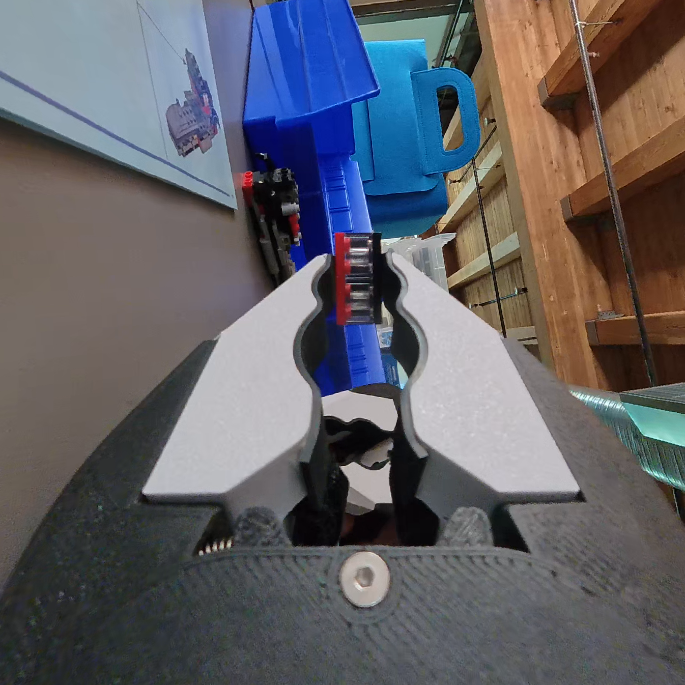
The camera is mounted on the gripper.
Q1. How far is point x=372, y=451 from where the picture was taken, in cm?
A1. Along the camera's viewing axis, point x=372, y=451 is 28.4 centimetres out.

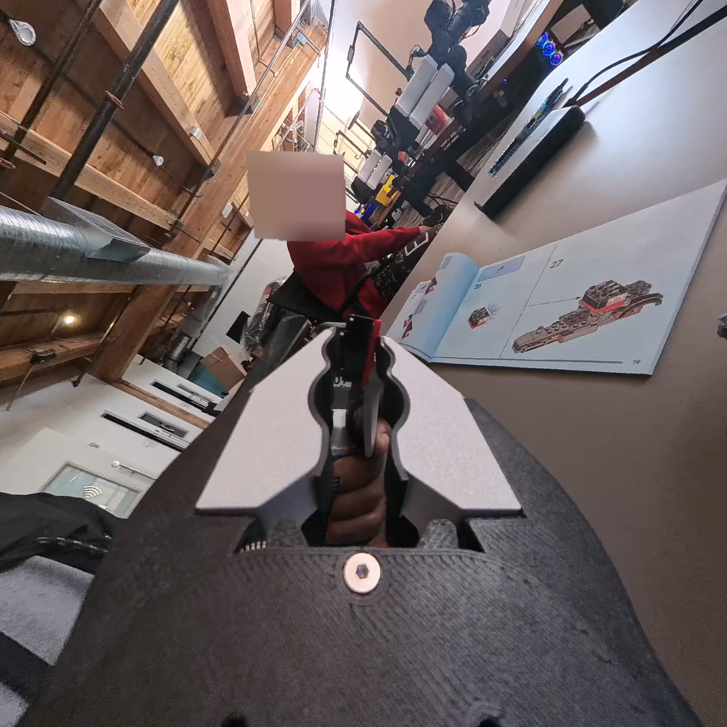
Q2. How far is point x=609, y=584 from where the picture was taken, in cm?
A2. Along the camera's viewing axis, point x=609, y=584 is 5.4 centimetres out.

